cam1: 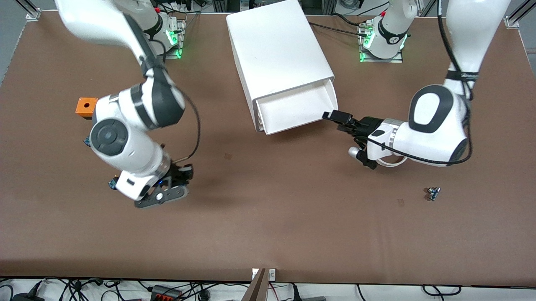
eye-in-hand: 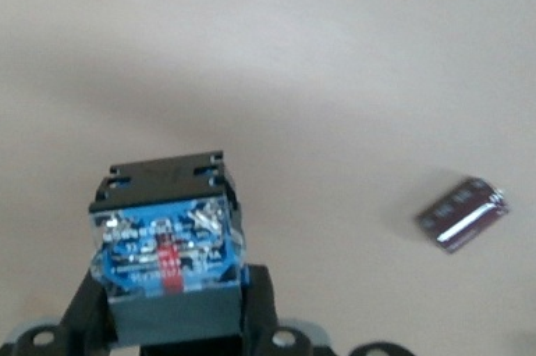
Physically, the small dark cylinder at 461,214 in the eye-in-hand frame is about 2 inches in length.
